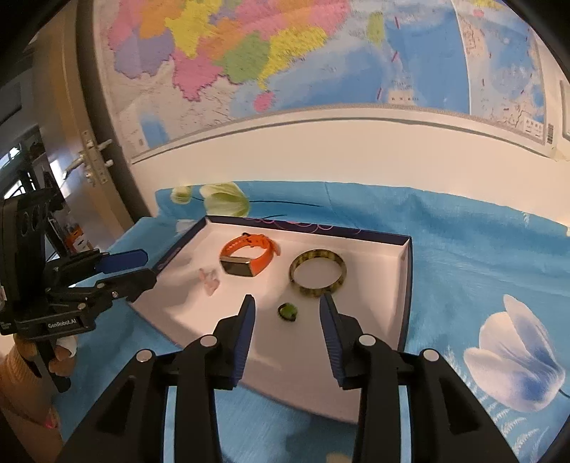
Question: Distance from camera to point (180, 230) minus distance to point (302, 172): what is it? No need to be exact. Use a full sentence.
Answer: Subtracting the depth of point (302, 172) from that of point (180, 230) gives 6 cm.

Question: Depth ordering question: point (437, 357) in front of point (373, 189) relative to the camera? (Y/N)
Answer: Y

Question: Let me know the depth of point (269, 203). No need to be exact. Use a full sentence.
Answer: The depth of point (269, 203) is 35 cm.

Question: What is the depth value of point (233, 248)? No need to be exact. Use a full sentence.
Answer: Looking through the camera, point (233, 248) is about 29 cm away.

